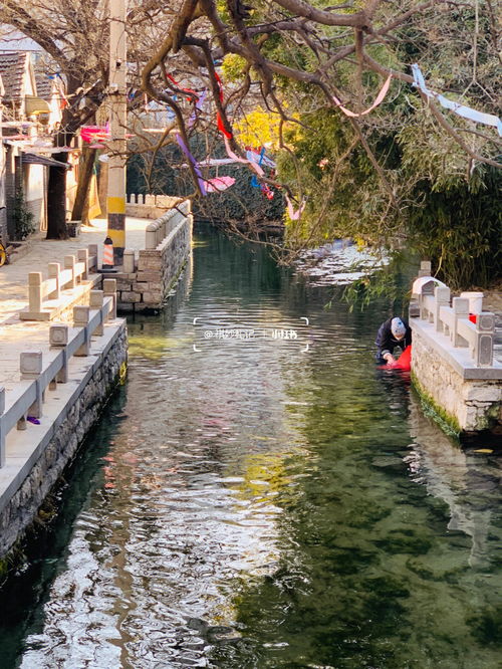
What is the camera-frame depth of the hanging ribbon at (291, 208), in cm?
1175.0
